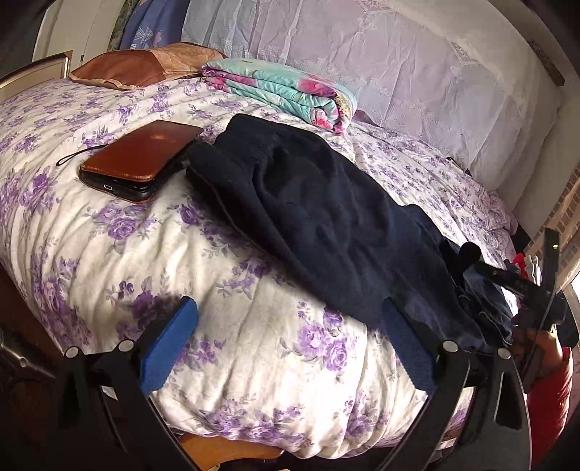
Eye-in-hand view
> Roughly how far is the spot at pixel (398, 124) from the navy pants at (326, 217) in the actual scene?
About 0.883 metres.
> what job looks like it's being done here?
it looks like someone is using hand-held grippers to handle or fold a dark piece of clothing.
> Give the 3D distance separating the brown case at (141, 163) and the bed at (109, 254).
About 0.081 metres.
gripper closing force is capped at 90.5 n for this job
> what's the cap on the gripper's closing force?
it's capped at 90.5 n.
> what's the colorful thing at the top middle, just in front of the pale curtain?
it's a rolled or folded blanket with a teal and pink floral pattern.
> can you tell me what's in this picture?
a dark navy garment lies across a bed with a purple floral sheet, with a brown phone-like case, a rolled-up blanket and a brown pouch nearby, and black gripper jaws in the foreground.
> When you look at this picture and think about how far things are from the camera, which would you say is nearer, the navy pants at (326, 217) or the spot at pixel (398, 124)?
The navy pants at (326, 217).
